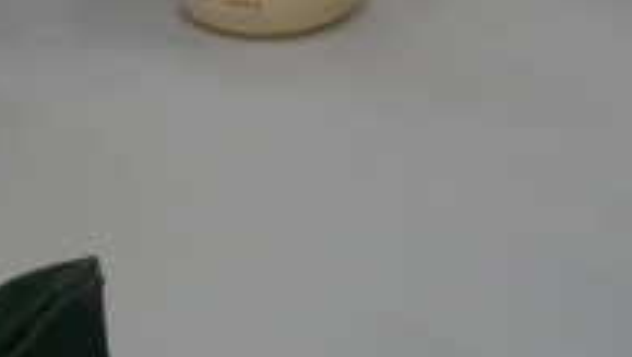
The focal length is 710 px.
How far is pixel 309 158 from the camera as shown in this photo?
0.901ft

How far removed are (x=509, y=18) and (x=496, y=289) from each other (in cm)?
20.6

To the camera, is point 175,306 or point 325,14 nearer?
point 175,306

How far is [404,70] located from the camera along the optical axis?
0.333 metres

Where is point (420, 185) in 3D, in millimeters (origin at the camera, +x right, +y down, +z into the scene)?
(38, 3, 258)

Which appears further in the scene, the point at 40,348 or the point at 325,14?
the point at 325,14

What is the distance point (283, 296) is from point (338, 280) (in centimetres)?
1.8

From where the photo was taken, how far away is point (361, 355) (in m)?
0.194

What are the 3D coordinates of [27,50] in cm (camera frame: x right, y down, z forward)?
(-14.1, -6.2, 36.1)

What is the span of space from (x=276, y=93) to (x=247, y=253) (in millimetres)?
106

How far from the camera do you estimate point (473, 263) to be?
0.223 meters

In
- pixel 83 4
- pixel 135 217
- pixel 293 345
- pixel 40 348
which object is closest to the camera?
pixel 40 348

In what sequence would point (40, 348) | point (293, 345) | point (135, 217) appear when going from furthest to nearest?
1. point (135, 217)
2. point (293, 345)
3. point (40, 348)

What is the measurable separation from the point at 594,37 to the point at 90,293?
12.92 inches

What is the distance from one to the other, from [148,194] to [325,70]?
4.48 inches

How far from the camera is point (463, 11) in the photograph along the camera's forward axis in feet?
1.261

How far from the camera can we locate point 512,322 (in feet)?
0.661

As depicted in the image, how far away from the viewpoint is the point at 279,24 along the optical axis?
35.3 cm

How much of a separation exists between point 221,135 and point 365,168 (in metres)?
0.062

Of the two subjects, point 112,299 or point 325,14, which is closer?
point 112,299

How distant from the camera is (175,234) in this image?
9.46 inches

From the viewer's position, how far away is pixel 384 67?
335 millimetres

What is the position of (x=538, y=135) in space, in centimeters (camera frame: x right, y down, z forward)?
(8.8, -1.6, 28.3)
